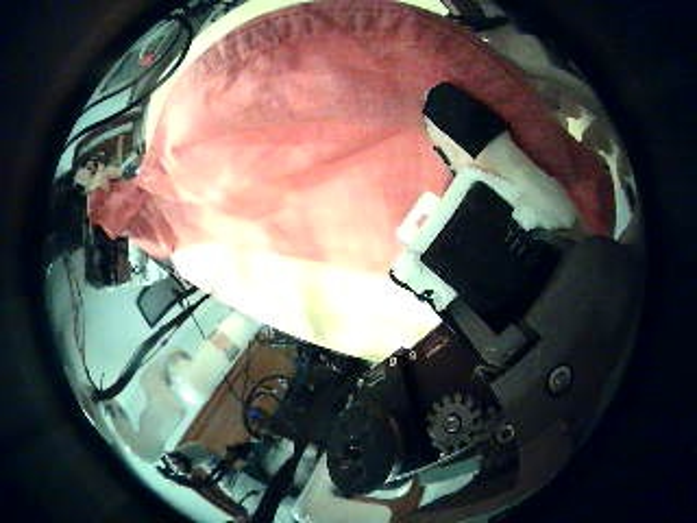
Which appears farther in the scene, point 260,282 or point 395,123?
point 260,282

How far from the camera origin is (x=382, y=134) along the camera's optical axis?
124 mm

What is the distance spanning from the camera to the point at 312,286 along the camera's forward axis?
0.249 m

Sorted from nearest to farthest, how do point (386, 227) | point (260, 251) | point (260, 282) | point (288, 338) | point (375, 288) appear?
point (386, 227), point (375, 288), point (260, 251), point (260, 282), point (288, 338)

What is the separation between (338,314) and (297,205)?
0.593 ft

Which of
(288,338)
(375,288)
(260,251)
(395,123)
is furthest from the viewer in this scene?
(288,338)

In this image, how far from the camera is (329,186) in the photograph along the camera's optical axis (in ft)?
0.546

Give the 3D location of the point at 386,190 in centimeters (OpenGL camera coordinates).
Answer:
(4.3, 6.5, -15.2)

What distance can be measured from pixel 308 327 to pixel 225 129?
1.180 ft

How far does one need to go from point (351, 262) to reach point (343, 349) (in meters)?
0.220

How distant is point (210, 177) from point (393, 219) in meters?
0.263

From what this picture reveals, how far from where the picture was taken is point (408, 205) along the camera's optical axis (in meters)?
0.152

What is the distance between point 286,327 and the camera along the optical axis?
1.143 feet

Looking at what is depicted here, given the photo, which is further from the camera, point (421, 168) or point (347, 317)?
point (347, 317)

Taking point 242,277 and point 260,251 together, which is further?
point 242,277

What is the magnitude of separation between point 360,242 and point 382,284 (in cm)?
6.3

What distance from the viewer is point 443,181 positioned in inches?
5.12

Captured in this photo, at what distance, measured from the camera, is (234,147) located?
0.153 meters

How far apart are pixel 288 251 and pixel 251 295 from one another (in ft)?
0.597

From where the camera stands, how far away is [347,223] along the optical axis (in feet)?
0.597

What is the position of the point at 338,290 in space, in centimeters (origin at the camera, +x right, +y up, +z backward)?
(-0.6, -5.0, -23.7)

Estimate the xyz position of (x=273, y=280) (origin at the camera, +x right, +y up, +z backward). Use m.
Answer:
(-0.122, -0.041, -0.274)

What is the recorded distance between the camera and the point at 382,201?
158 mm
